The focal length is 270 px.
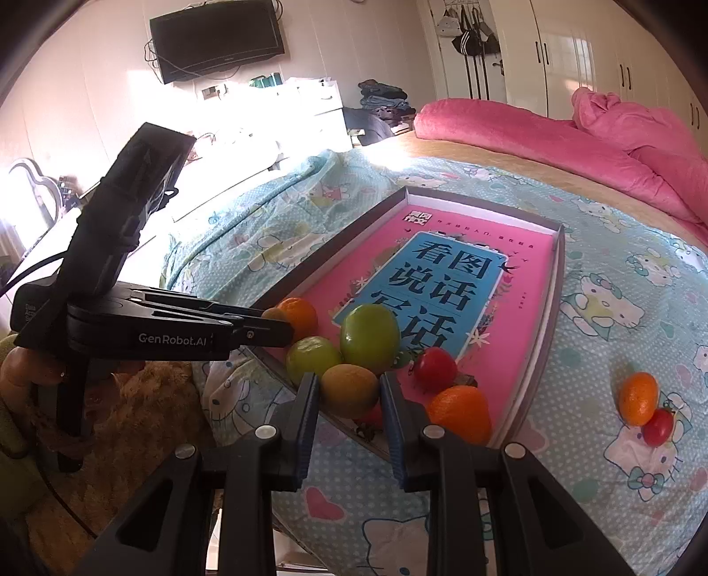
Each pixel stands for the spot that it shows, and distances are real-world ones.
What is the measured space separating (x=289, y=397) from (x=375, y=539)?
0.399 feet

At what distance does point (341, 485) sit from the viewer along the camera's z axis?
0.14m

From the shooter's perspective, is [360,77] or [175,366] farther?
[360,77]

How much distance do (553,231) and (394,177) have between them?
0.31 metres

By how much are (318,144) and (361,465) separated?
1519mm

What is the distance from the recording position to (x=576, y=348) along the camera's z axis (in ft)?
0.55

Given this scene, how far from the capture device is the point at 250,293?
0.29 meters

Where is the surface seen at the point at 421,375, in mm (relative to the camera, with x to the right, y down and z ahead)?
(44, 41, 164)

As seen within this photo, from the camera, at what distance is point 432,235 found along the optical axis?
29.9 cm

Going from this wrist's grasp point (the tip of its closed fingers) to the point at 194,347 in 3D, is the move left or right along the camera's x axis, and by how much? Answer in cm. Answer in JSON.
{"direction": "left", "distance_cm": 7.0}

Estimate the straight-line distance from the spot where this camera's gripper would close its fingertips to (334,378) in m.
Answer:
0.02

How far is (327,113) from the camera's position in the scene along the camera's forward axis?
1.22 m

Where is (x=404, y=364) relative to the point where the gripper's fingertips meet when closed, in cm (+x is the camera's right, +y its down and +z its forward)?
(3.7, 0.2, 6.1)

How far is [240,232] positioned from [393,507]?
442 millimetres

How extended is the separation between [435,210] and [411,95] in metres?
2.75

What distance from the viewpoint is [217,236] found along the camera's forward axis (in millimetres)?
430

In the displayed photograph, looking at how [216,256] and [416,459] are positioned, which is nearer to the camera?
[416,459]

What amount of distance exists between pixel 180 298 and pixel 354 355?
127 millimetres

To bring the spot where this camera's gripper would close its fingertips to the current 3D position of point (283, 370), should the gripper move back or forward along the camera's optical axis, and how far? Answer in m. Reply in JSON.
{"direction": "forward", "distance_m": 0.069}

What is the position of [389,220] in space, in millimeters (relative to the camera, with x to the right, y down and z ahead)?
(49, -115, 335)

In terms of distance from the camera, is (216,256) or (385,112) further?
(385,112)

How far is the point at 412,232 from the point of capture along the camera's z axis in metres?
0.31

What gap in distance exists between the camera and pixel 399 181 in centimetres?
43.8

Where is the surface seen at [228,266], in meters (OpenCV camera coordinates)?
(-0.163, -0.057, 0.333)

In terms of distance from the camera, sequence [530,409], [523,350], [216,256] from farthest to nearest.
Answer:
[216,256] → [523,350] → [530,409]

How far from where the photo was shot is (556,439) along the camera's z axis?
0.423ft

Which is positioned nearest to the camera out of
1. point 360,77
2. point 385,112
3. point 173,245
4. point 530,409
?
point 530,409
